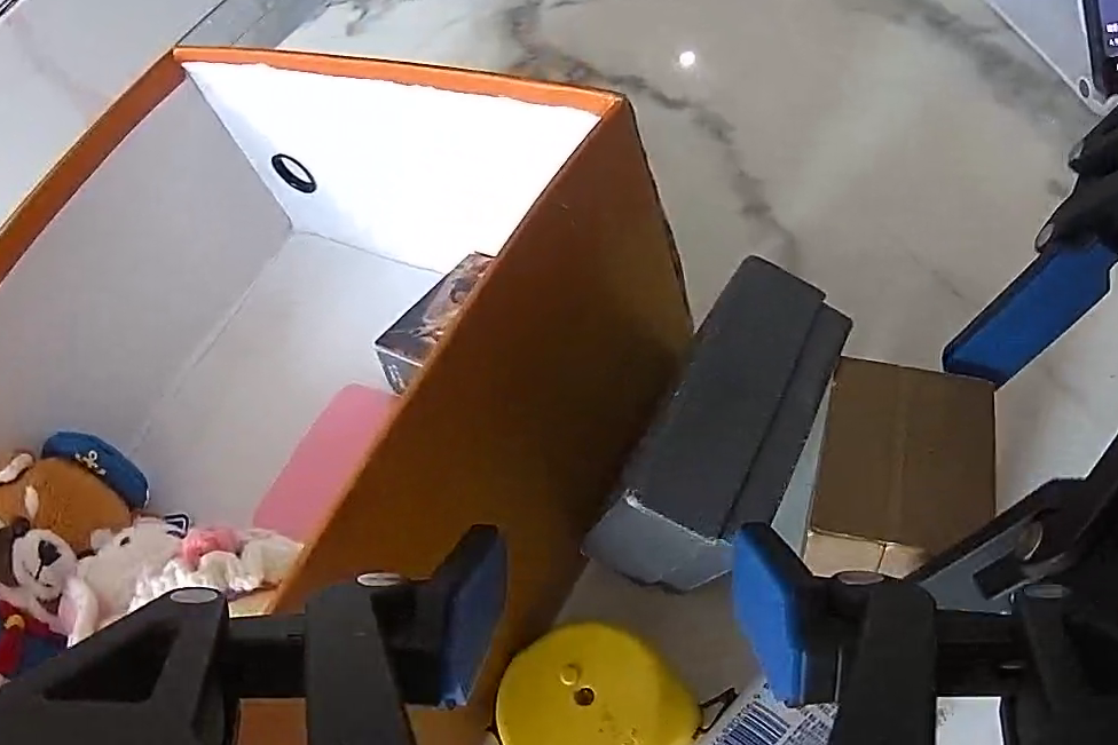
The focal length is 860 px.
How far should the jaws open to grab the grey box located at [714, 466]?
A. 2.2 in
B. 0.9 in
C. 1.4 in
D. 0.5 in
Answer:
C
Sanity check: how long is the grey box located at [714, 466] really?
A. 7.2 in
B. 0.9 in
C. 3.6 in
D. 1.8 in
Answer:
C
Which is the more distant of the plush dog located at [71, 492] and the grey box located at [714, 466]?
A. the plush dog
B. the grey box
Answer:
A
